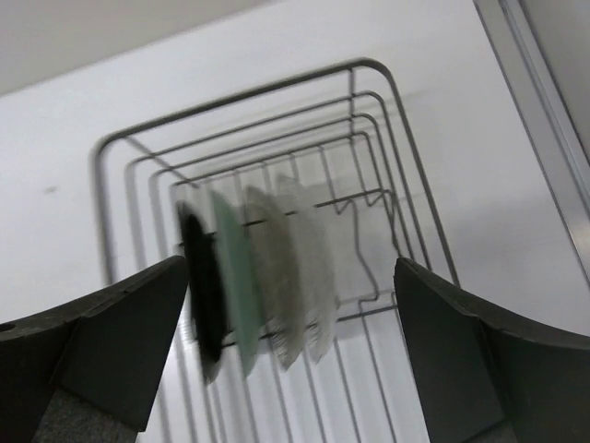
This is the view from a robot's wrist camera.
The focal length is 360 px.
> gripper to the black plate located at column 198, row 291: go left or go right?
Left.
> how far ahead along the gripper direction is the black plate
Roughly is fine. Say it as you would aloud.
Four centimetres.
